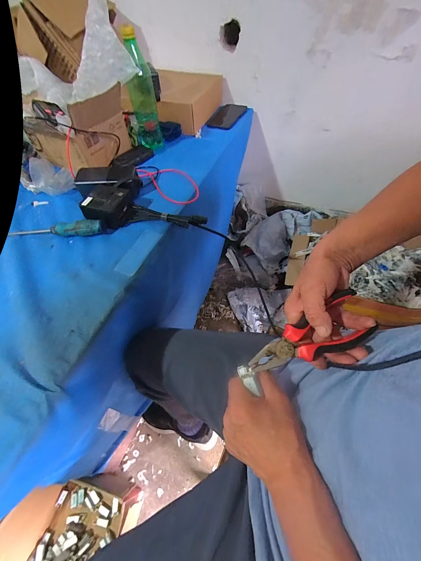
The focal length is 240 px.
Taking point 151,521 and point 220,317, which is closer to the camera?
point 151,521

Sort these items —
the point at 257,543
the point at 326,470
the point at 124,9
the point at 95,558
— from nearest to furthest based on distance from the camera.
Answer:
the point at 326,470 < the point at 257,543 < the point at 95,558 < the point at 124,9

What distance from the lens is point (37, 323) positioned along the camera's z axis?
35.6 centimetres

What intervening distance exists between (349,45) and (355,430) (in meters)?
0.90

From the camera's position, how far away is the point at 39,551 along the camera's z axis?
0.65m

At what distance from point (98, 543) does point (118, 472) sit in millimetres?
153

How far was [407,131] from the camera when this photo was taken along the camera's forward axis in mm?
737

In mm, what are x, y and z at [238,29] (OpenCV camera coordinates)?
(81, -729, 692)

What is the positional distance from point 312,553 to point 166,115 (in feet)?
2.93

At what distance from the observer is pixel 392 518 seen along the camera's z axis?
0.18 metres

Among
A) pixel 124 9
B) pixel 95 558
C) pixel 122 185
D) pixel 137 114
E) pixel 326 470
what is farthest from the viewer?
pixel 124 9

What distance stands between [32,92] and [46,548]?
120.5 centimetres

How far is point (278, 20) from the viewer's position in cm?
63.4

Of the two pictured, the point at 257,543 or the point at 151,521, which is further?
the point at 151,521

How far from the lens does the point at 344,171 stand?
875 mm

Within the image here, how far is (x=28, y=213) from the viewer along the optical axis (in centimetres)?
53.6

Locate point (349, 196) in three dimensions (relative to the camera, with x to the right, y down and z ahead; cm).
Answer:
(54.4, -33.0, 93.4)

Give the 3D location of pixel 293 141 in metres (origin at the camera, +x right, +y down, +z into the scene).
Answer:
(0.289, -0.482, 0.828)

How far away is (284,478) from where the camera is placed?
0.758 ft

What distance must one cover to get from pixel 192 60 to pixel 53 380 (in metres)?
1.04

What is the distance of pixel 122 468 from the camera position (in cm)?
76.3

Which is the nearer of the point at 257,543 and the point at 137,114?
the point at 257,543

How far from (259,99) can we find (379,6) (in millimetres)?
325
